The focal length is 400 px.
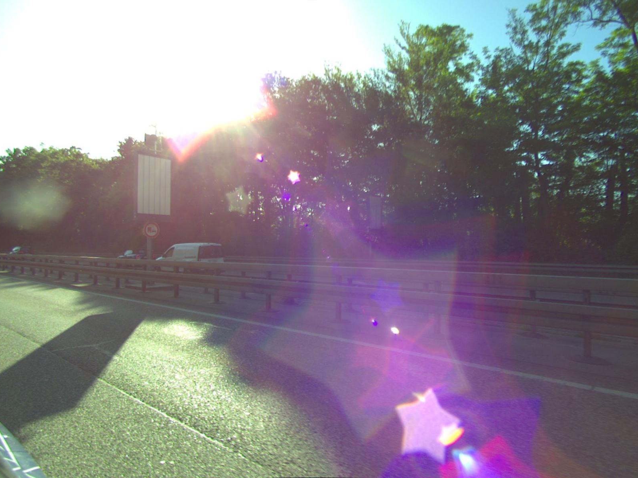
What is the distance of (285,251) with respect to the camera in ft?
102

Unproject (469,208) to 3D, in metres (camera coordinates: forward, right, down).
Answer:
(22.61, 8.50, -1.66)

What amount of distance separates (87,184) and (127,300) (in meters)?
49.2

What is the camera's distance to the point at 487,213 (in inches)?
883

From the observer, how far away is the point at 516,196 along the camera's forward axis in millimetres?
20194

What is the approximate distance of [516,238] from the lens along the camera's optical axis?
2145 cm

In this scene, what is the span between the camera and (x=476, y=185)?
21540 millimetres

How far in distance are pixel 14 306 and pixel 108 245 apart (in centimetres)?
4616

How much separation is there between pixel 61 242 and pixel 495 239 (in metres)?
61.4

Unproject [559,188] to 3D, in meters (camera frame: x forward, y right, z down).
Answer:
(24.29, 14.59, -2.98)

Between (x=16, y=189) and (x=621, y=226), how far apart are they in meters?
90.9

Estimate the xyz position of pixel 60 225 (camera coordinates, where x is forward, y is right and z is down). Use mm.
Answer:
(55493, -36335, -1823)

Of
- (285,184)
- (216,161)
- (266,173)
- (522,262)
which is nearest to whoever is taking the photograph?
(522,262)

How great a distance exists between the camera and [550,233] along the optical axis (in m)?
21.5

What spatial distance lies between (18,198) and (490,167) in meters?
76.3

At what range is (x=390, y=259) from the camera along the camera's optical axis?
82.7 ft

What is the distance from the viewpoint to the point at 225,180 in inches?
1089

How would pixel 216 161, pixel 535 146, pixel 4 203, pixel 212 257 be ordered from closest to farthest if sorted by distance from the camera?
1. pixel 212 257
2. pixel 535 146
3. pixel 216 161
4. pixel 4 203

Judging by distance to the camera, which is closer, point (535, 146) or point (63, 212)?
point (535, 146)

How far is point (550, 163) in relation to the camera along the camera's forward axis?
21.5 metres

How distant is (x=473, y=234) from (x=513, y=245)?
225 cm

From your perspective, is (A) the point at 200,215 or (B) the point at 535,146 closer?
(B) the point at 535,146

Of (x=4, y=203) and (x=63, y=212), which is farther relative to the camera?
(x=4, y=203)
